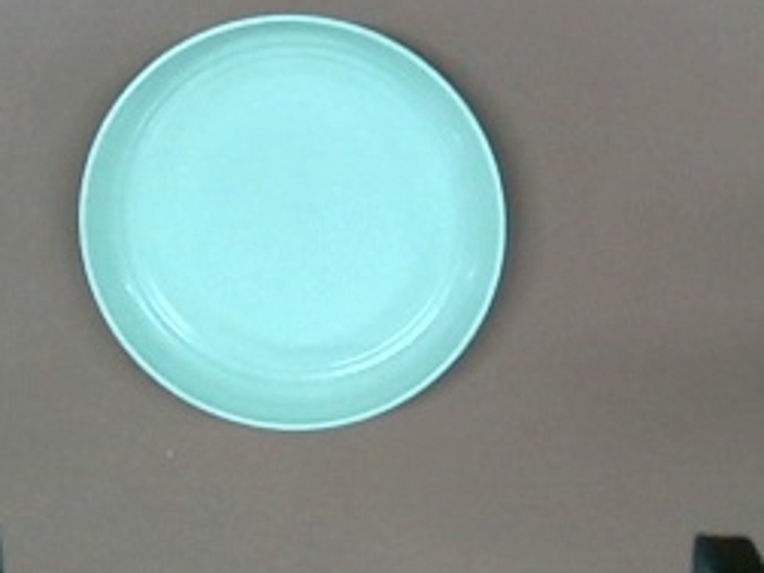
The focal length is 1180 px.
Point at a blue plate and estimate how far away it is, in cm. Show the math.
Position in the image: (289, 204)
Endpoints: (80, 222), (504, 222)
Size in pixels = 504 - 80 = 424 px
True size ≈ 19.9 cm
Depth = focal length × true size / size in pixels = 1180 × 19.9 / 424 = 55.4 cm
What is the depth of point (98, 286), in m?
0.553
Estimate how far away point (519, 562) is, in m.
0.600
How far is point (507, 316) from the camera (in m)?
0.579
